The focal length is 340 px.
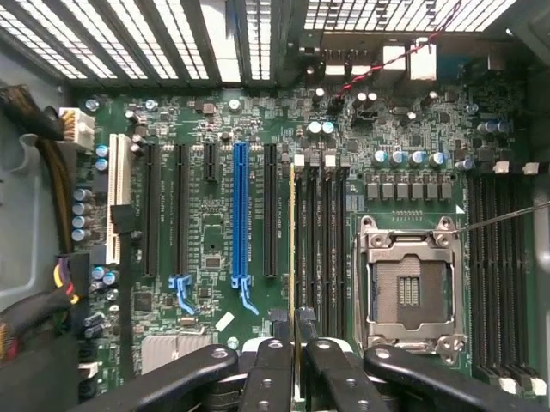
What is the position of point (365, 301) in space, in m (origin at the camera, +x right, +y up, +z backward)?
(0.063, -0.063, -0.231)

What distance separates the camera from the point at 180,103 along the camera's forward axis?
0.784 ft

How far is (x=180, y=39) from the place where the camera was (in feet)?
0.59

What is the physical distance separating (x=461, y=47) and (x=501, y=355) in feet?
0.69

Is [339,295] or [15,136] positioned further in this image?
[339,295]

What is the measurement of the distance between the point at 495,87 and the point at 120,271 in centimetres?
29.2

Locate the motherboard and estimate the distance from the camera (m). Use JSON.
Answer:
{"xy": [207, 129], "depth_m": 0.237}

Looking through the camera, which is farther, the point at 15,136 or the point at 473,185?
the point at 473,185

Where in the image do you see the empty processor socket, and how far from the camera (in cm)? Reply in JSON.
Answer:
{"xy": [410, 287], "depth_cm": 23.3}

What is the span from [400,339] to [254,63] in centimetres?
20.4

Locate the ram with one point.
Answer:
[292, 249]

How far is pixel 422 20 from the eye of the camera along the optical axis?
196mm

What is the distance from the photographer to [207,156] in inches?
8.94

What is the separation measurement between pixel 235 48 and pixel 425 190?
6.11 inches

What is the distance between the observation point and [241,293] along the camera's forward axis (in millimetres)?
217

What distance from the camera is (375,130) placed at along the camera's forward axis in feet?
0.79

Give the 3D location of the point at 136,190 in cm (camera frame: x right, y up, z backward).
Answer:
(-9.6, 1.3, -23.5)

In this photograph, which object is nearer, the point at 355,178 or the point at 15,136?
the point at 15,136

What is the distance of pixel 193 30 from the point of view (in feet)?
0.56

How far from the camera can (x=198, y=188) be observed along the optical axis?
0.24 m
